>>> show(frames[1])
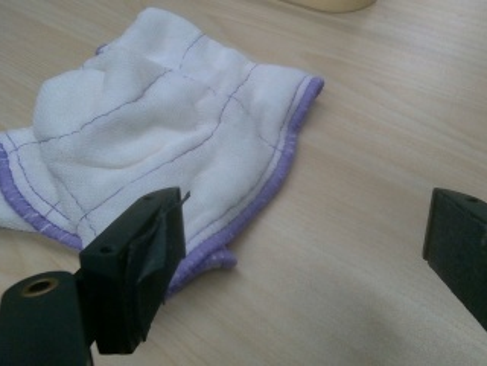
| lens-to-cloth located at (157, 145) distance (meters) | 0.17 |
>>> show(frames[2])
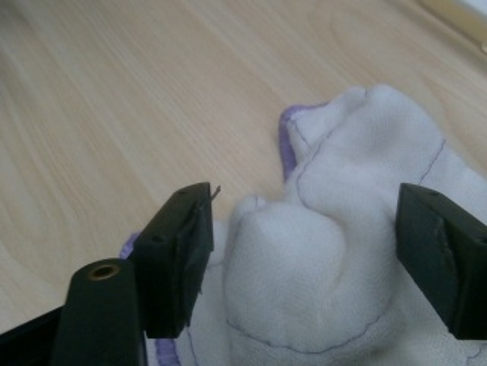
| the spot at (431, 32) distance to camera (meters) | 0.18 |
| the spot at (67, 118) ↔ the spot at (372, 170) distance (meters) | 0.15 |
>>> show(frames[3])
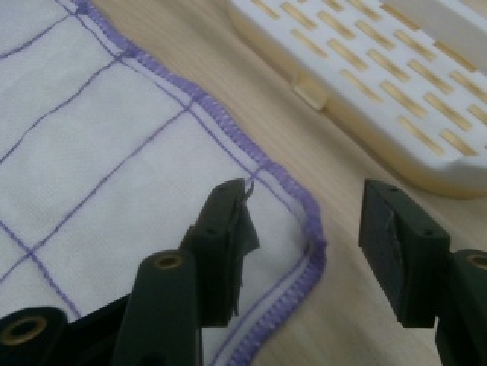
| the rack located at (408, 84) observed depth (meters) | 0.13 |
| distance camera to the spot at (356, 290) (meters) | 0.12 |
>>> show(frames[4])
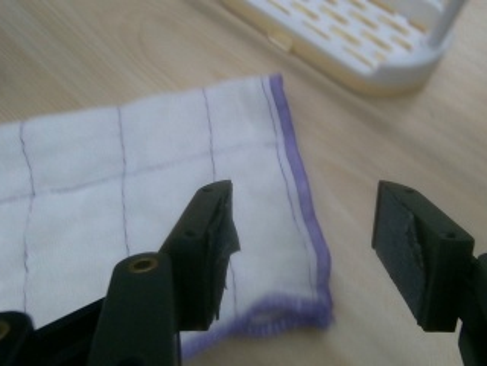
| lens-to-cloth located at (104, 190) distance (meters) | 0.18 |
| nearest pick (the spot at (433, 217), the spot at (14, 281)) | spot at (433, 217) |
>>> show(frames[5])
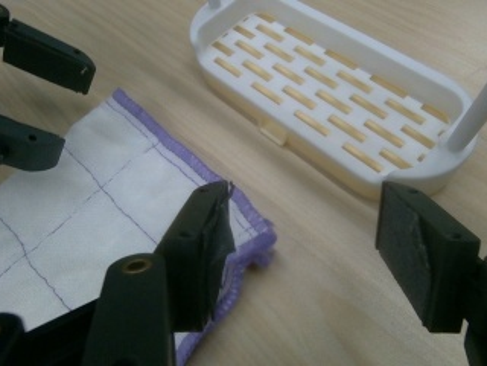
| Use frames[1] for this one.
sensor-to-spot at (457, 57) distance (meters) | 0.19 |
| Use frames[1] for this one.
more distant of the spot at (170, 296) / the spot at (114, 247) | spot at (170, 296) |
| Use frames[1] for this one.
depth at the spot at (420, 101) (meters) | 0.18 |
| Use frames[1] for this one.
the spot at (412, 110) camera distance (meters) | 0.17 |
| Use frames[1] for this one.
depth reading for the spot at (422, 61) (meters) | 0.19 |
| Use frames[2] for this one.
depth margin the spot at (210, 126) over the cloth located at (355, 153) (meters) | 0.05 |
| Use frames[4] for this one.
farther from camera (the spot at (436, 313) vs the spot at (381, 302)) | spot at (381, 302) |
